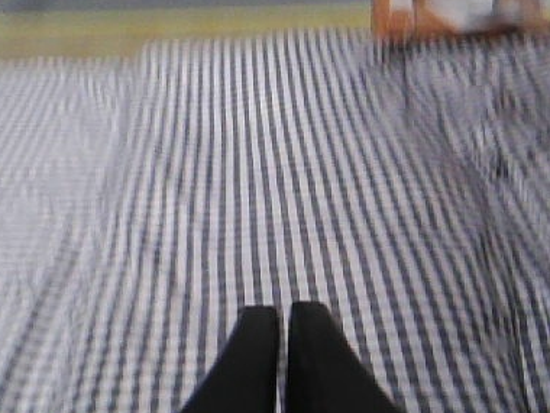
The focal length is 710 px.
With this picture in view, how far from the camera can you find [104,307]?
32.33 inches

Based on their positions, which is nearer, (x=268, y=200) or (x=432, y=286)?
(x=432, y=286)

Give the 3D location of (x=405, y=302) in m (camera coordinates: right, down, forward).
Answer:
(0.141, 0.103, 0.776)

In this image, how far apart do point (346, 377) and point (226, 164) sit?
3.237 ft

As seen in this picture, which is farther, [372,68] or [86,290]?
[372,68]

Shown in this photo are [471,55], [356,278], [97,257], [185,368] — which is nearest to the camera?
[185,368]

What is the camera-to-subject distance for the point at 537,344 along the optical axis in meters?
0.80

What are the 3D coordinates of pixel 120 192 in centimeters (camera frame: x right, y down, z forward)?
(-21.9, -2.0, 102.1)

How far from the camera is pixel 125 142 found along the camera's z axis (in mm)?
1164

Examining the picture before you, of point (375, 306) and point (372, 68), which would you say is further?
point (372, 68)

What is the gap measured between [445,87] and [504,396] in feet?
2.38

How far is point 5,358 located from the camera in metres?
0.85

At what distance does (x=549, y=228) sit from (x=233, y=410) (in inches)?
35.51

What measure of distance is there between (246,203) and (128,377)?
1.039ft

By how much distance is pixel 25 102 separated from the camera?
1.38 metres

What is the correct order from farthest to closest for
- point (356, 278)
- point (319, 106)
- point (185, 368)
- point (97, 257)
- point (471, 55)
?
point (471, 55)
point (319, 106)
point (97, 257)
point (356, 278)
point (185, 368)

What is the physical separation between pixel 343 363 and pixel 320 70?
1.20 metres

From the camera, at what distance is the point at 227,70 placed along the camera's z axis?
131.5 centimetres

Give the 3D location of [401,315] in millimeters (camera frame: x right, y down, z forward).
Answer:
(133, 115, 761)

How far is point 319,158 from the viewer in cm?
103.9

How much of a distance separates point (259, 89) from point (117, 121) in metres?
0.27

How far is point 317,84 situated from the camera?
122.0 centimetres

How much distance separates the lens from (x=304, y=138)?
3.574 ft
